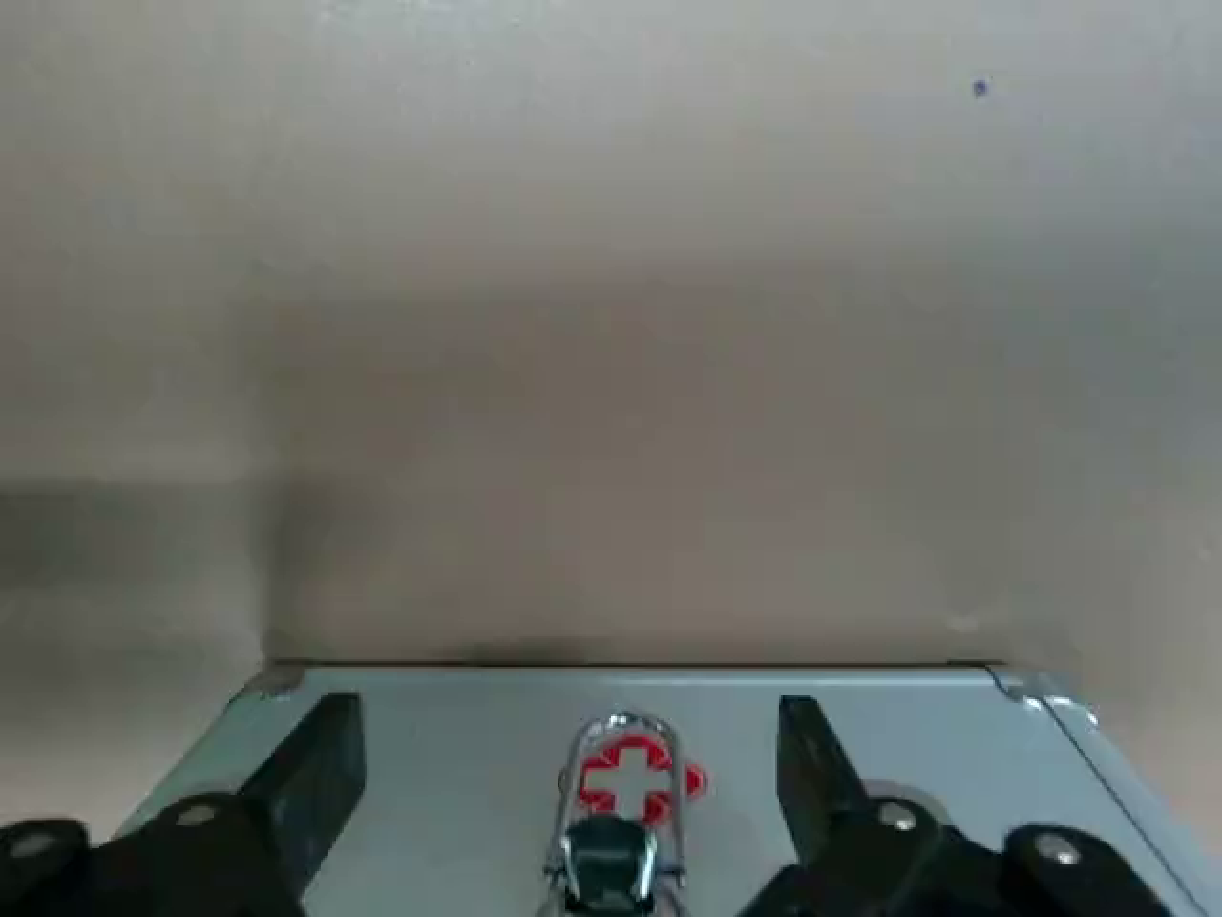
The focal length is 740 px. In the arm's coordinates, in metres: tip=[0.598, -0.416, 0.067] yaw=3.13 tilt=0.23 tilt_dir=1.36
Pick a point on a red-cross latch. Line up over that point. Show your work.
Red-cross latch: at (631, 782)
Spot straight below the gripper: (600, 560)
Offset right in the picture ≈ 0.011 m
Offset up in the picture ≈ -0.027 m
Picture right, in the arm's axes = (cos(yaw), sin(yaw)) = (cos(3.13), sin(3.13)) = (-1.000, 0.012)
Picture up, in the arm's axes = (-sin(yaw), cos(yaw)) = (-0.012, -1.000)
Move = offset right × picture right + offset up × picture up = 0.011 × (-1.000, 0.012) + (-0.027) × (-0.012, -1.000) = (-0.011, 0.027) m
New position = tip + move = (0.598, -0.416) + (-0.011, 0.027) = (0.587, -0.389) m
Distance to move = √((-0.011)² + 0.027²) = 0.029 m
Lined up already (within 0.02 m)? 0.029 ≥ 0.02, so no
